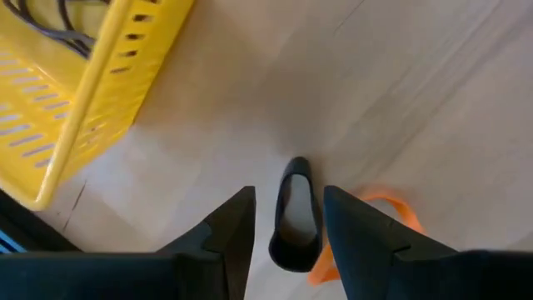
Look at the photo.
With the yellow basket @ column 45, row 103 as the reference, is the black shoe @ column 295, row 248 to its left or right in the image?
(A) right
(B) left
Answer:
(A)
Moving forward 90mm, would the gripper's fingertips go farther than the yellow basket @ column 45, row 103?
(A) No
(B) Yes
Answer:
(B)
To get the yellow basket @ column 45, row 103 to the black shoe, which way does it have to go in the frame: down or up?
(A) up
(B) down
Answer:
(B)
